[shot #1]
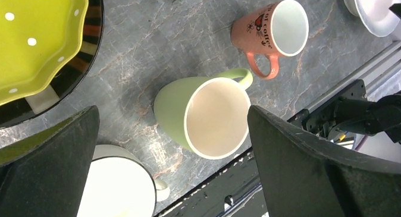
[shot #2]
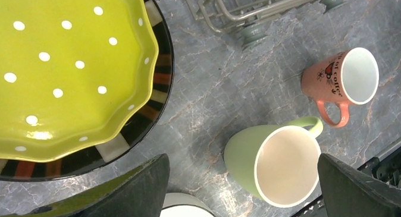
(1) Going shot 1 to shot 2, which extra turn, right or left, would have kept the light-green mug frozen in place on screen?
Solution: right
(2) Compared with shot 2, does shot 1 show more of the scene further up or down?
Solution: down
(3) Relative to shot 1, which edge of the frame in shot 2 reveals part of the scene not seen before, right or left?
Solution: left
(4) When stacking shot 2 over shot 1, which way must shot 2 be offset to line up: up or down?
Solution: up
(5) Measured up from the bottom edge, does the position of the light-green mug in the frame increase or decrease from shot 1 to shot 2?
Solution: decrease
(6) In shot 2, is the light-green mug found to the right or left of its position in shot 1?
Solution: right
